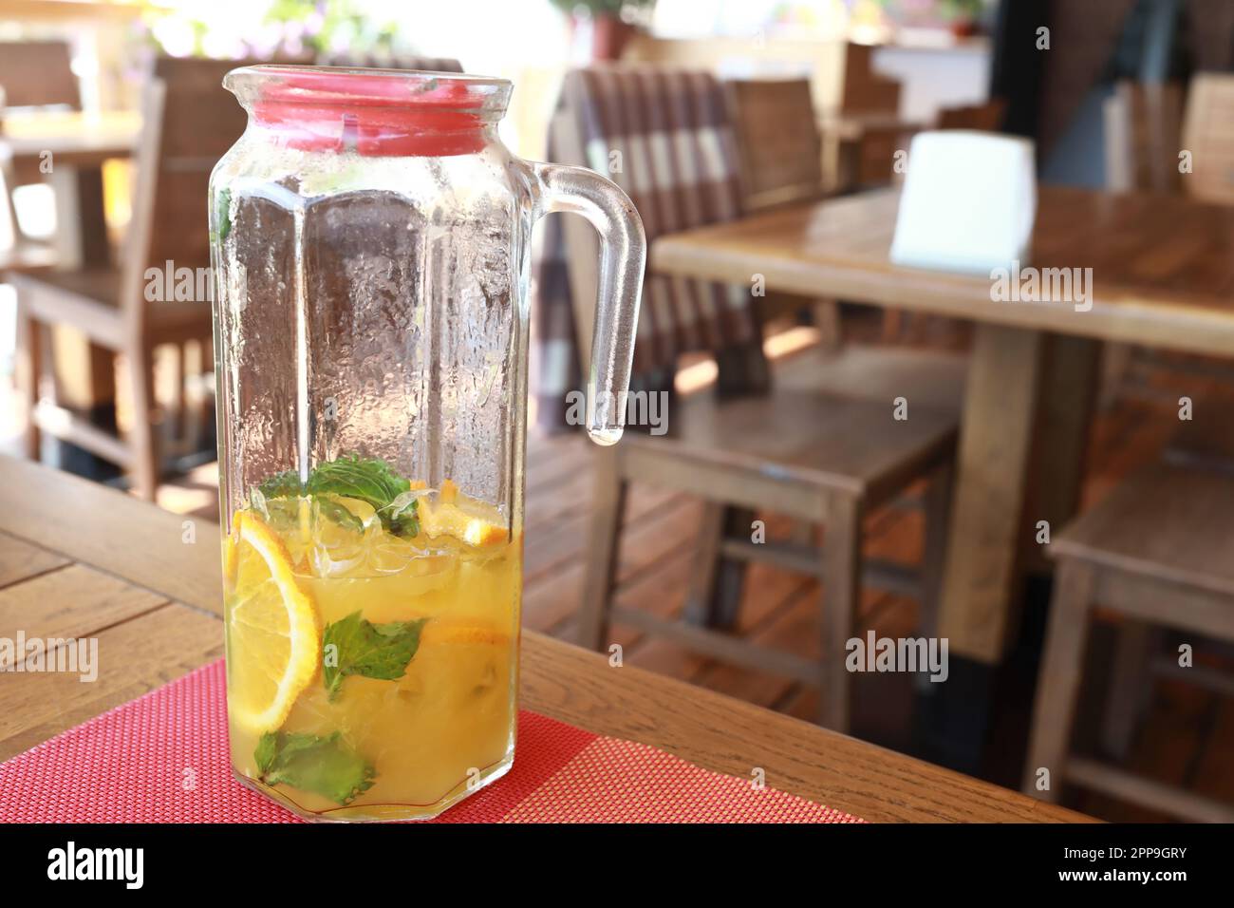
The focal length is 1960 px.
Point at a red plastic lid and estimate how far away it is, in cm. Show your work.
Position in the image: (371, 107)
Edge pixels: (223, 85), (500, 115)
Span in pixels = √((500 - 223)² + (115 - 85)²) = 279 px
True span ≈ 9.9 cm
Distance from the camera = focal length · true span / span in pixels = 1960 · 9.9 / 279 = 69.5 cm
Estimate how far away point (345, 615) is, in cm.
72.0
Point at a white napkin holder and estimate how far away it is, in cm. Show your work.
Position in the image: (966, 202)
Edge pixels: (917, 267), (1016, 136)
Span in pixels = √((1016 - 917)² + (267 - 136)²) = 164 px
True span ≈ 14.1 cm
Distance from the camera = focal length · true span / span in pixels = 1960 · 14.1 / 164 = 168.5 cm
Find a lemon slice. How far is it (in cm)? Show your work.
Position in the image: (266, 628)
Edge pixels: (251, 512), (272, 729)
Span in pixels = √((272 - 251)² + (729 - 512)²) = 218 px
True span ≈ 8.3 cm
Distance from the camera = focal length · true span / span in pixels = 1960 · 8.3 / 218 = 74.6 cm
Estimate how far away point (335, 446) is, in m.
0.729
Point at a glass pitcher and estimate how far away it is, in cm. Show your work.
Position in the image: (383, 430)
Edge pixels: (364, 820), (401, 72)
Span in pixels = √((401 - 364)² + (820 - 72)²) = 749 px
True span ≈ 28.0 cm
Distance from the camera = focal length · true span / span in pixels = 1960 · 28.0 / 749 = 73.3 cm
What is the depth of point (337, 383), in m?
0.725
